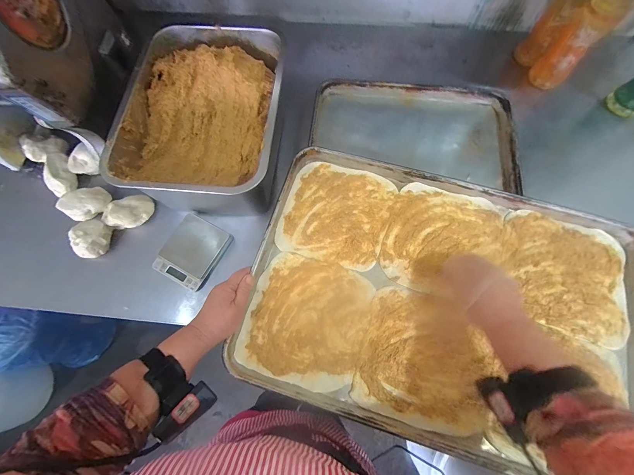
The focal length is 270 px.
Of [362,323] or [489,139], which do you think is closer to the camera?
[362,323]

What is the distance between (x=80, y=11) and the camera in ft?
1.359

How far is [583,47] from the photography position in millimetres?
538

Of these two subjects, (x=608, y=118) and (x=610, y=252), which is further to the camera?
(x=608, y=118)

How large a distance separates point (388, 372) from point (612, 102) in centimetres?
79.3

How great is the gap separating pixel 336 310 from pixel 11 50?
53.9 cm

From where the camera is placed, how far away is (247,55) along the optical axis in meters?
0.510

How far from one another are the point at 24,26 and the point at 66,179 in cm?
28.6

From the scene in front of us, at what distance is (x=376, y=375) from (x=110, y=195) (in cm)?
62.1

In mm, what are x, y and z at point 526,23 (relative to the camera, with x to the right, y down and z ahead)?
(545, -558, 693)

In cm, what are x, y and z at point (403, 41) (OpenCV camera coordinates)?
(21.7, -49.1, 66.7)

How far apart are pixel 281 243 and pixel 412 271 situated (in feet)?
0.740

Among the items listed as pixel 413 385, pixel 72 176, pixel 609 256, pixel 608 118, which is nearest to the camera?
pixel 413 385

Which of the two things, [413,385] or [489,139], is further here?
[489,139]

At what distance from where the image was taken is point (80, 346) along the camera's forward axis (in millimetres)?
1059

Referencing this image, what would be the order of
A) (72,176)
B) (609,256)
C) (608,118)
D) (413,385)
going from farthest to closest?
(608,118)
(72,176)
(609,256)
(413,385)

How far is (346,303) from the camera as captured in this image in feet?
1.409

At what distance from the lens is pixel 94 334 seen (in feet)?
3.532

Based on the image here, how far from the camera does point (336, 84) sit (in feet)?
1.924

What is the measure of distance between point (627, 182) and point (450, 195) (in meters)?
0.409

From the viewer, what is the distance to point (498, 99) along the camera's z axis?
0.557 m

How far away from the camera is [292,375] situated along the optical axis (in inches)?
15.75

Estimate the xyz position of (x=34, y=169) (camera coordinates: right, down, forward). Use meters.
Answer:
(-0.616, -0.149, 0.581)
